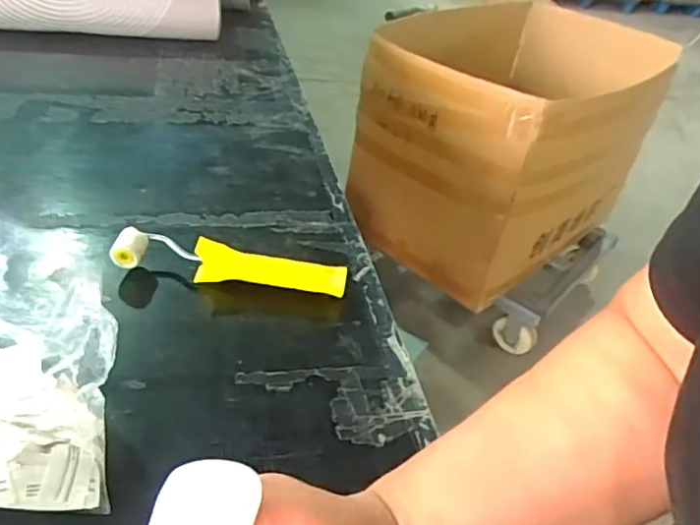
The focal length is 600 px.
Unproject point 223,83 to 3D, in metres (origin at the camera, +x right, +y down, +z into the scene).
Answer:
(-0.194, -0.275, 0.910)

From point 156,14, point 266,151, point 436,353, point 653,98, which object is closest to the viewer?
point 266,151

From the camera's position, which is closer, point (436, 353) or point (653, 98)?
point (653, 98)

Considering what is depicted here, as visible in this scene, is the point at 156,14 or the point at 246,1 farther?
the point at 246,1

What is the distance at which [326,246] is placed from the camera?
596 millimetres

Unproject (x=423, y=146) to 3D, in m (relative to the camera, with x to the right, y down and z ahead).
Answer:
(0.183, -0.290, 1.513)

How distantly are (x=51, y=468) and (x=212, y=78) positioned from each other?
2.316ft

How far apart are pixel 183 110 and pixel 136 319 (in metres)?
0.429

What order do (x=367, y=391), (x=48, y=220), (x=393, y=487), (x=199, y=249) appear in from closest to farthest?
(x=393, y=487) → (x=367, y=391) → (x=199, y=249) → (x=48, y=220)

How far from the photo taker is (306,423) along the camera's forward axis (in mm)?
421

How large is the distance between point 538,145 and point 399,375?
3.422 feet

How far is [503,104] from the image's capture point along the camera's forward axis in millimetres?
1338

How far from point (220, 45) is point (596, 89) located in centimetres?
154.4

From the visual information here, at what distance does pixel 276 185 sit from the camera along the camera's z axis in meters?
0.679

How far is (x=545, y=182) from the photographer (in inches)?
57.20

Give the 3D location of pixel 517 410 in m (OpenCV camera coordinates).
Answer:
(0.090, 0.080, 0.327)

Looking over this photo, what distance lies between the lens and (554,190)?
1.486m

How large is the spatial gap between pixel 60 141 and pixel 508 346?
4.627ft

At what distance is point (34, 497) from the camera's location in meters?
0.336

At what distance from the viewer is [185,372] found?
439 millimetres

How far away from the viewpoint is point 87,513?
0.345m

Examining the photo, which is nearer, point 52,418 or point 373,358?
point 52,418

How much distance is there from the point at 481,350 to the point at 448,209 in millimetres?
522
